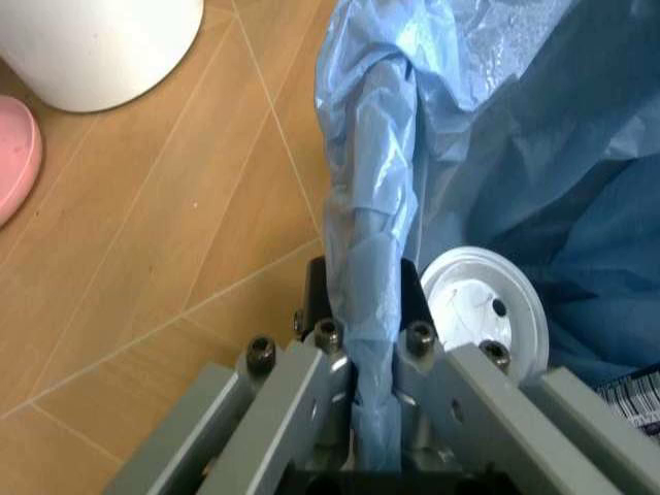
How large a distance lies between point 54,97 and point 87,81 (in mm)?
74

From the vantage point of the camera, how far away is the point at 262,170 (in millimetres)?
505

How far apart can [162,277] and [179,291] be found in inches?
1.25

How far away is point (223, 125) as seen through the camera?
0.537m

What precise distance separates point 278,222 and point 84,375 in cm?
28.7

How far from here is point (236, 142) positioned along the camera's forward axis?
20.64 inches

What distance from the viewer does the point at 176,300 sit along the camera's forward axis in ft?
1.457

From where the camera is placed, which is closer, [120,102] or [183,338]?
[183,338]

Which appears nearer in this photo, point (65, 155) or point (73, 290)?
point (73, 290)

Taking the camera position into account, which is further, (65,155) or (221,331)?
(65,155)

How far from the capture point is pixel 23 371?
0.422 metres

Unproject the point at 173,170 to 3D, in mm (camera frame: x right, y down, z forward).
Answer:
(-236, -91, 512)

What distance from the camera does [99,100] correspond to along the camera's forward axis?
539 mm

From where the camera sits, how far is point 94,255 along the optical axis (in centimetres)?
47.2

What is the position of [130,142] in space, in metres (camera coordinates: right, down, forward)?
(-0.317, -0.129, 0.534)

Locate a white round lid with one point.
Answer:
[477,309]

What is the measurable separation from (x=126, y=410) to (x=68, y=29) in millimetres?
395

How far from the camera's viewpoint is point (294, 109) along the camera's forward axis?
1.771 ft
